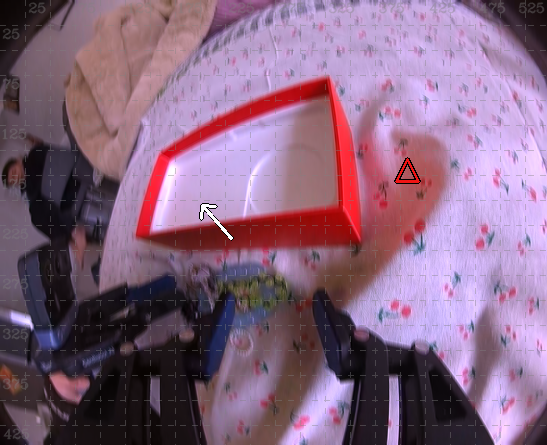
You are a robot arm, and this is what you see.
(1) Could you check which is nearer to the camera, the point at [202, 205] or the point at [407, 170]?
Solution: The point at [407, 170] is in front.
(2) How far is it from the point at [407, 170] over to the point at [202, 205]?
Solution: ~5.8 inches
